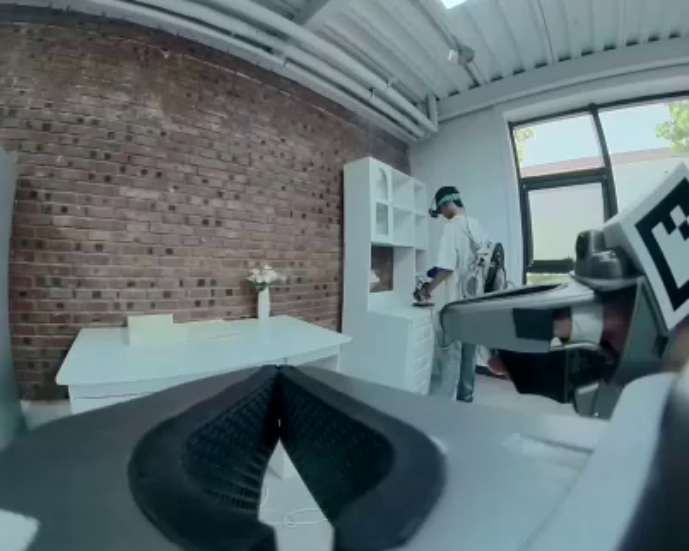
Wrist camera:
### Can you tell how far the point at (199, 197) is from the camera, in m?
1.248 m

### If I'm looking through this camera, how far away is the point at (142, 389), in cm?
62.3 cm

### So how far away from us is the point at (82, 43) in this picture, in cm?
58.1 cm

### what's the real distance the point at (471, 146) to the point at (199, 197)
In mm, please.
2844 mm

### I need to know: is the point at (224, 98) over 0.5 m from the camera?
Yes

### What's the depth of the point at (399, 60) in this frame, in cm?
197.6 cm

